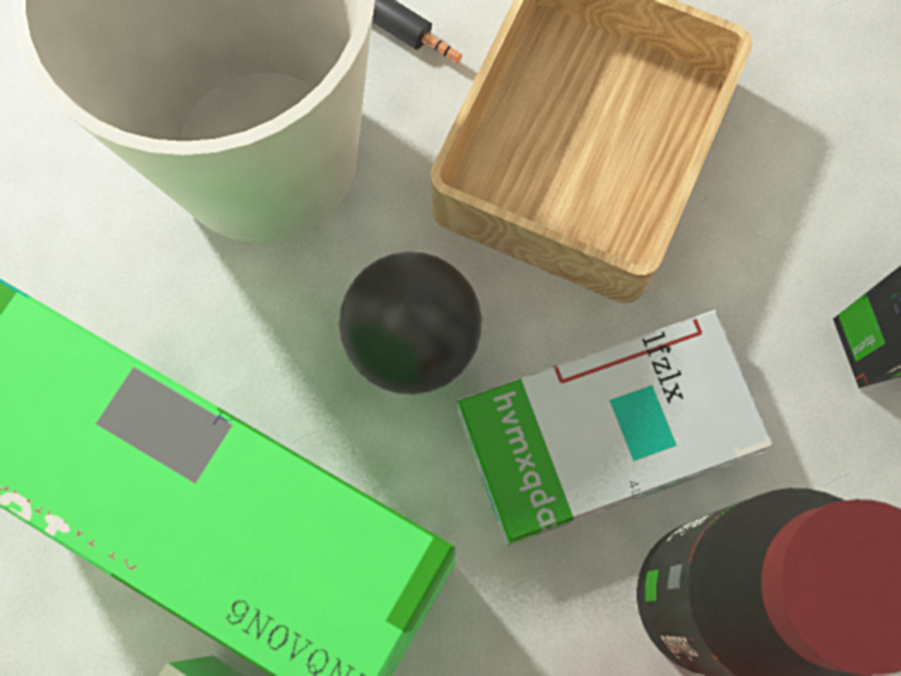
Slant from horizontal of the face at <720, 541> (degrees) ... 73
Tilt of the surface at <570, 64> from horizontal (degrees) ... 0
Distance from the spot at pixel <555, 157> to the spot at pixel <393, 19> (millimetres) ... 66
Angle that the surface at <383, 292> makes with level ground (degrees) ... 22
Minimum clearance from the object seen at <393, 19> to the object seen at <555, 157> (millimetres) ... 11
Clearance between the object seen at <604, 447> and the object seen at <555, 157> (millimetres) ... 13
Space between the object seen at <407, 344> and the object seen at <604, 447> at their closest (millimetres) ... 5
